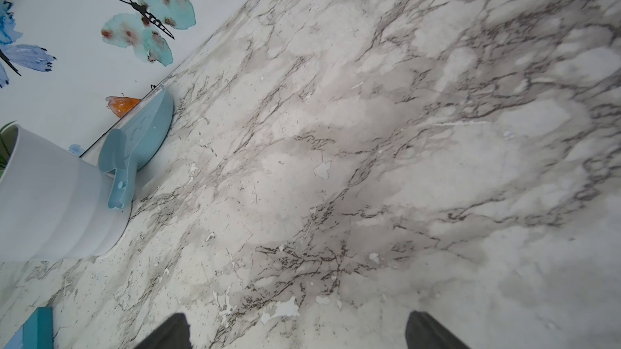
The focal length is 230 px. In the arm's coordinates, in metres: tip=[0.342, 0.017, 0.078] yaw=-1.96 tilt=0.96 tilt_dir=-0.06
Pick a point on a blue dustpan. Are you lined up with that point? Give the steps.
Blue dustpan: pixel (126, 145)
Going straight down, the gripper lands at: (339, 321)
Error right in the picture ~ -0.327 m
Error up in the picture ~ 0.226 m
Picture right, in the arm's axes = (cos(yaw), sin(yaw)) = (cos(-1.96), sin(-1.96)) = (-0.379, -0.925)
Picture up, in the arm's axes = (-sin(yaw), cos(yaw)) = (0.925, -0.379)
Move = error right * picture right + error up * picture up = -0.327 * (-0.379, -0.925) + 0.226 * (0.925, -0.379) = (0.333, 0.217) m
Goal = tip + move = (0.342, 0.017) + (0.333, 0.217) = (0.675, 0.234) m
Length of the move = sqrt(0.333**2 + 0.217**2) = 0.397 m
Lined up (within 0.02 m)? 0.397 >= 0.02, so no
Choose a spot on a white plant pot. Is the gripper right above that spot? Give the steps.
White plant pot: pixel (46, 216)
Going straight down, the gripper lands at: (339, 321)
Error right in the picture ~ -0.258 m
Error up in the picture ~ 0.079 m
Picture right, in the arm's axes = (cos(yaw), sin(yaw)) = (cos(-1.96), sin(-1.96)) = (-0.379, -0.925)
Picture up, in the arm's axes = (-sin(yaw), cos(yaw)) = (0.925, -0.379)
Move = error right * picture right + error up * picture up = -0.258 * (-0.379, -0.925) + 0.079 * (0.925, -0.379) = (0.171, 0.209) m
Goal = tip + move = (0.342, 0.017) + (0.171, 0.209) = (0.513, 0.226) m
Length of the move = sqrt(0.171**2 + 0.209**2) = 0.270 m
Lined up (within 0.02 m)? 0.270 >= 0.02, so no
